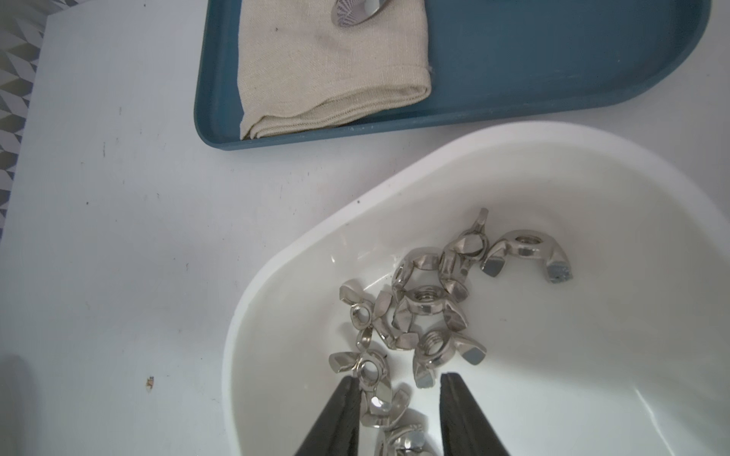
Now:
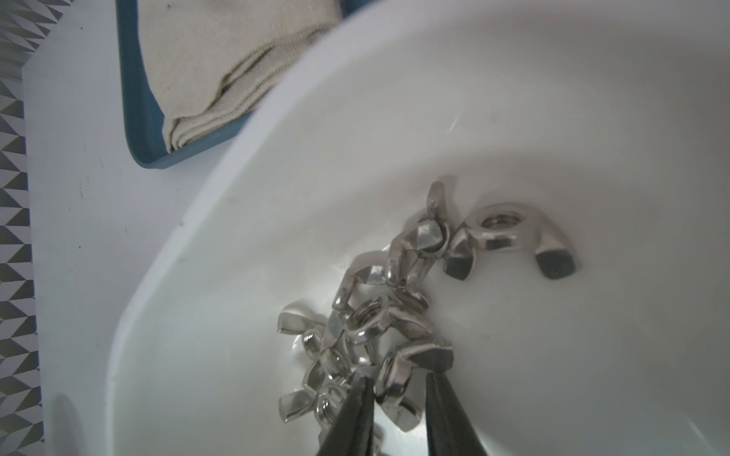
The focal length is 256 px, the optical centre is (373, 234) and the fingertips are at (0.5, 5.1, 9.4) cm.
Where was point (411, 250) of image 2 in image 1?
[458, 253]
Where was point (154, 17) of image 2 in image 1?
[260, 33]
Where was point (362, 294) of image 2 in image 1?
[413, 278]
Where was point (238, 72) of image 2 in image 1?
[339, 97]
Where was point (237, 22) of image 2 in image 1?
[343, 62]
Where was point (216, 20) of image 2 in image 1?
[326, 55]
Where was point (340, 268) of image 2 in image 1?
[396, 257]
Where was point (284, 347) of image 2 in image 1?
[333, 316]
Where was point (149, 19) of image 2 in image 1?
[254, 33]
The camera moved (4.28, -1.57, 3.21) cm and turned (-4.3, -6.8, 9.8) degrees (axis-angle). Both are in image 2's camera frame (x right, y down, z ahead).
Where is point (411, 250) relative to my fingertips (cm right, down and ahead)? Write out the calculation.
In image 1: (458, 253)
Lens distortion: small
Without the rotation = (458, 253) rotated by (4.3, 6.8, -9.8) degrees = (494, 216)
Disparity in x = 494 - 411 = 83 px
Pixels from centre = 494 - 373 = 121 px
Depth = (focal length · move right - pixels from centre · move ahead) / disparity = (256 · 4.28 - 121 · 3.21) / 83 = (1095.68 - 388.41) / 83 = 707.27 / 83 = 8.5 cm
Right of the camera = (x - centre x) · depth / focal length = (411 - 373) · 8.5 / 256 = 1.3 cm
Down from the camera = (y - centre y) · depth / focal length = (250 - 234) · 8.5 / 256 = 0.5 cm
From the fingertips = (right, down, depth) - fingertips = (1.3, 0.5, 8.5) - (0.5, 5.1, 9.4) = (0.8, -4.6, -0.9) cm
Would the fingertips close on that exact spot? no
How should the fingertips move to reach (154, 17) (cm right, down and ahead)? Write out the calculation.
In image 1: (260, 33)
Lens distortion: small
Without the rotation = (260, 33) rotated by (4.3, 6.8, -9.8) degrees = (255, 32)
Disparity in x = 255 - 154 = 101 px
Pixels from centre = 255 - 373 = -118 px
Depth = (focal length · move right - pixels from centre · move ahead) / disparity = (256 · 4.28 - (-118) · 3.21) / 101 = (1095.68 - (-378.78)) / 101 = 1474.46 / 101 = 14.6 cm
Right of the camera ≈ -12.6 cm
Down from the camera ≈ -11.5 cm
From the fingertips = (right, down, depth) - fingertips = (-12.6, -11.5, 14.6) - (0.5, 5.1, 9.4) = (-13.1, -16.6, 5.2) cm
Would the fingertips close on that exact spot? no
